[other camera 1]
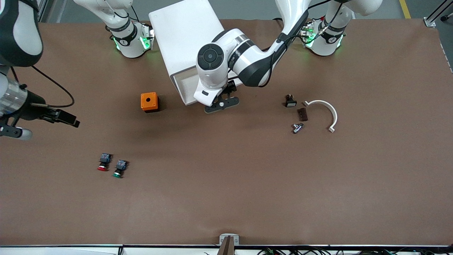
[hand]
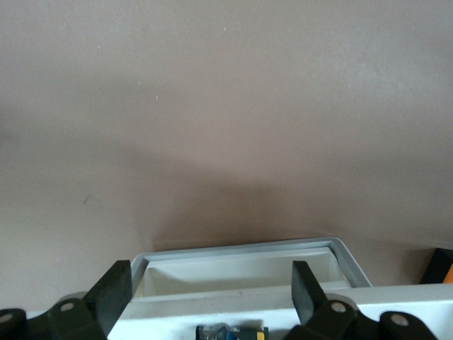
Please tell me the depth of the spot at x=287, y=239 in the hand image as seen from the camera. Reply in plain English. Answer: That's 382mm.
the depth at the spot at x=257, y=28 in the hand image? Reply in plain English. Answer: Looks like 297mm.
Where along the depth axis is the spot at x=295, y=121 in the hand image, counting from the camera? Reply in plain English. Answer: I'd say 327mm.
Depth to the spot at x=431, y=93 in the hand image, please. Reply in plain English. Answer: Close to 309mm.
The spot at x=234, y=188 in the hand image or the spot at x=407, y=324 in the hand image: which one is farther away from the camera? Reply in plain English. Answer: The spot at x=234, y=188 in the hand image lies farther out.
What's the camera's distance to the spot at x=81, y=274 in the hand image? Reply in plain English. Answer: It's 423mm away.
